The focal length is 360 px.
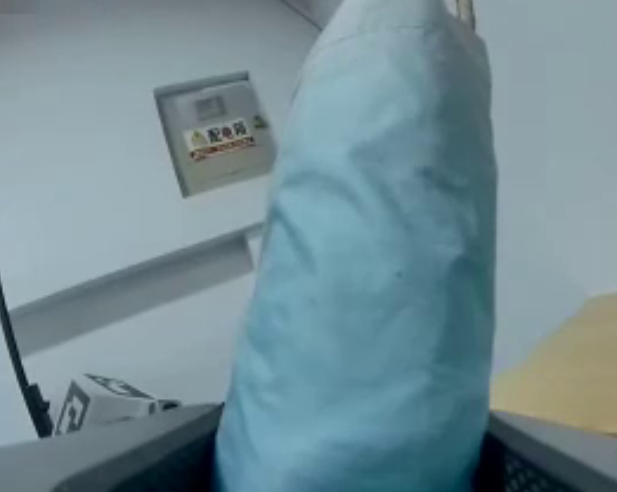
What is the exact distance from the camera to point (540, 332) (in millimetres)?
1141

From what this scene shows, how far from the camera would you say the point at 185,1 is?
167.1 centimetres

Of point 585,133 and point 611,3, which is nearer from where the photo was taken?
point 611,3

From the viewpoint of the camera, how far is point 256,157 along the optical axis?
5.185 ft

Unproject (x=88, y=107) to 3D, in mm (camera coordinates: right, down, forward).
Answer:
(-984, -597, 1426)

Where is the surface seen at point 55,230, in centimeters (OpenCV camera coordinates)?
(-99.4, -5.4, 128.2)

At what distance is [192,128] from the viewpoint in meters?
1.545

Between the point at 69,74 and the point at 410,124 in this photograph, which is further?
the point at 69,74

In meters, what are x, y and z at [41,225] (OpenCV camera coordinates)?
(-1.058, -0.073, 1.273)

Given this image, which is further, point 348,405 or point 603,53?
point 603,53

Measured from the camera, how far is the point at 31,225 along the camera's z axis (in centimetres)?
126.6

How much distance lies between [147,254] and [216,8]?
1348mm

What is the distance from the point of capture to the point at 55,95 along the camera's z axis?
1405mm

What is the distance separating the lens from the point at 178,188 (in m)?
1.430

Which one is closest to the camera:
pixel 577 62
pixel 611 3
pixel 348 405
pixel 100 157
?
pixel 348 405

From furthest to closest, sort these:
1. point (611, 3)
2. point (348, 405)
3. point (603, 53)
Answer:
point (603, 53) > point (611, 3) > point (348, 405)

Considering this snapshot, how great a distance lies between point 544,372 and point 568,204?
546mm

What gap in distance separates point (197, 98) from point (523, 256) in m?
1.544

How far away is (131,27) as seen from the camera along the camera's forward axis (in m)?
1.566

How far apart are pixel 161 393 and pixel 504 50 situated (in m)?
1.735

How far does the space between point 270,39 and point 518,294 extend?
1.699 meters

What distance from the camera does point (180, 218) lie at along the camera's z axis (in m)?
1.403

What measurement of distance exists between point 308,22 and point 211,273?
4.737 feet
